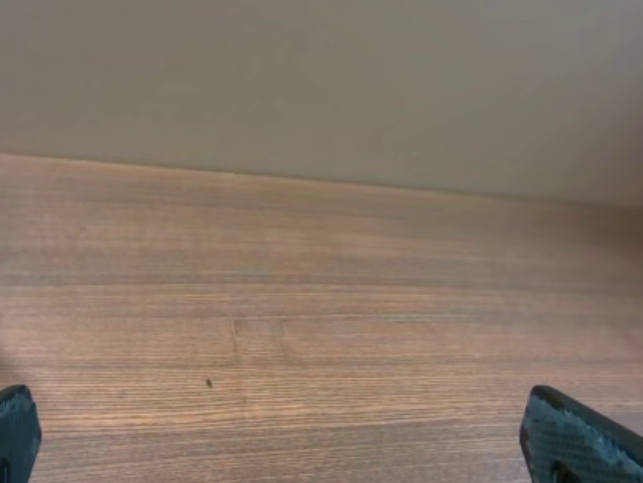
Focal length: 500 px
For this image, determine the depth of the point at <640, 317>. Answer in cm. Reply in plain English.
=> It's 53.0 cm away.
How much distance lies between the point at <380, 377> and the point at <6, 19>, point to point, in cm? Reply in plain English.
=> Looks like 48.2 cm.
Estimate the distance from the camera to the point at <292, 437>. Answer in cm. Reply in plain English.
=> Approximately 30.4 cm.
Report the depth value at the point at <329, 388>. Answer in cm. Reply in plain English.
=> That's 34.7 cm.
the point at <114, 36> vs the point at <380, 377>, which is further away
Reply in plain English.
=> The point at <114, 36>, by depth.
